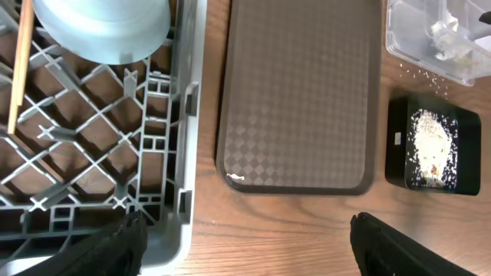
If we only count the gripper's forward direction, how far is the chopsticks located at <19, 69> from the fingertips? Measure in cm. Roughly 16.0cm.
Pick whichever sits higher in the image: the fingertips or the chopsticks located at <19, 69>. The chopsticks located at <19, 69>.
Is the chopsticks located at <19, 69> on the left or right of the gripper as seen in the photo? Left.
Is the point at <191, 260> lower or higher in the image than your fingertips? Lower.
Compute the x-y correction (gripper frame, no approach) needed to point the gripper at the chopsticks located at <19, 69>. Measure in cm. Left by 20.9cm and up by 2.9cm.
